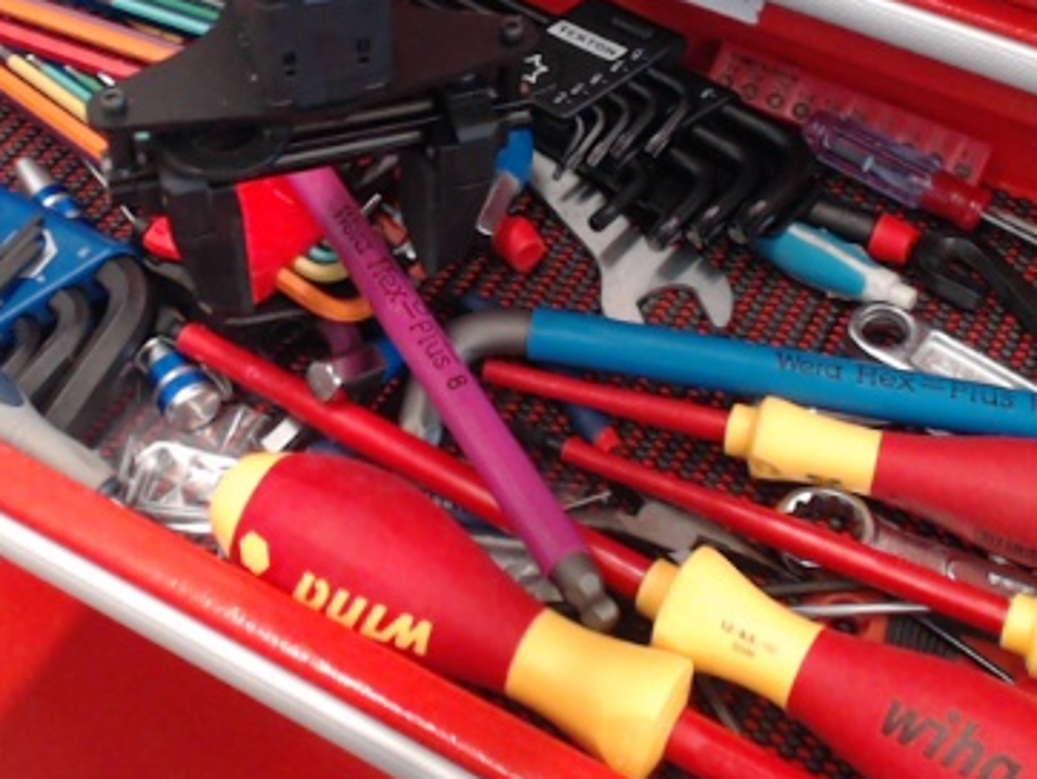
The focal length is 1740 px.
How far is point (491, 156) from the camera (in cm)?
40.8
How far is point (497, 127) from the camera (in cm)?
40.4
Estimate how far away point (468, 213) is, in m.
0.422
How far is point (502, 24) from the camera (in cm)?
40.4
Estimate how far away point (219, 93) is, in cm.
38.4
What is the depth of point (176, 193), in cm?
38.6
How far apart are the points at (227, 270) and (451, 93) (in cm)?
6.8
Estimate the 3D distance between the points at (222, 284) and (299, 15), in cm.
8.3
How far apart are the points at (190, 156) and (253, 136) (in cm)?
1.7
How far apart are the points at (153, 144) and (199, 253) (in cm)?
2.9
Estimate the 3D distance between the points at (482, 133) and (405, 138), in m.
0.020
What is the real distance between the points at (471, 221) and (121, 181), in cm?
8.5
